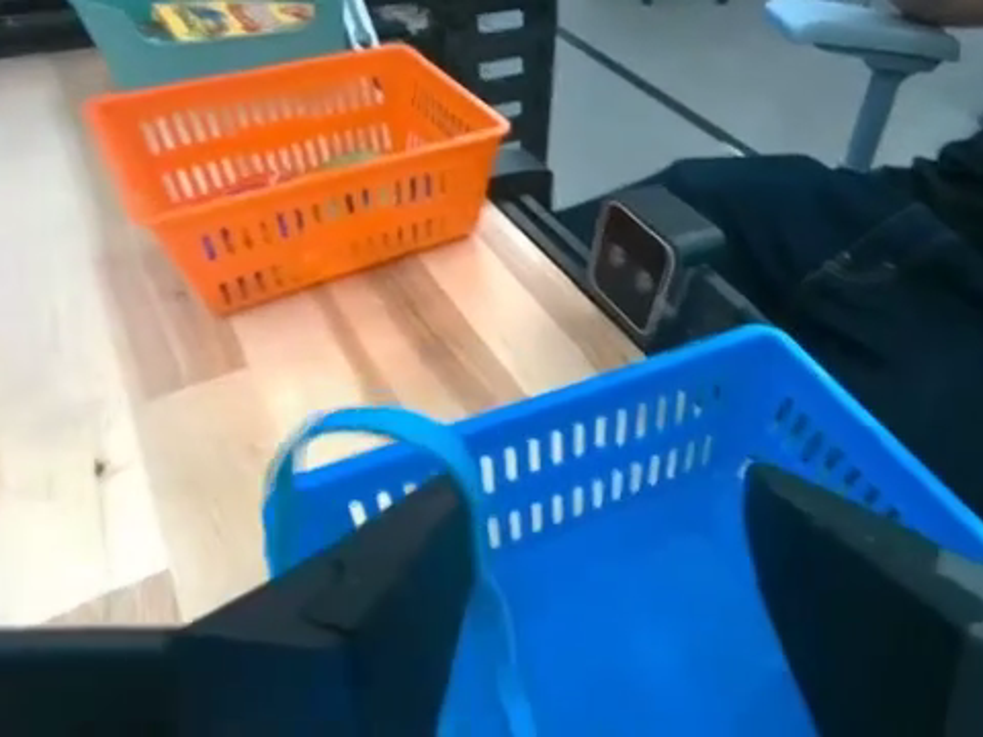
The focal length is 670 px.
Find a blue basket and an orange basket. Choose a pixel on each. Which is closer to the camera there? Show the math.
Blue basket: pixel (609, 461), depth: about 20.2 cm
Orange basket: pixel (199, 136), depth: about 31.5 cm
Comparison: 20.2 < 31.5
Answer: blue basket
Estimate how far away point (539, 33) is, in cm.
62.7
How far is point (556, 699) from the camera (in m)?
0.180
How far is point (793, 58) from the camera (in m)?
2.804
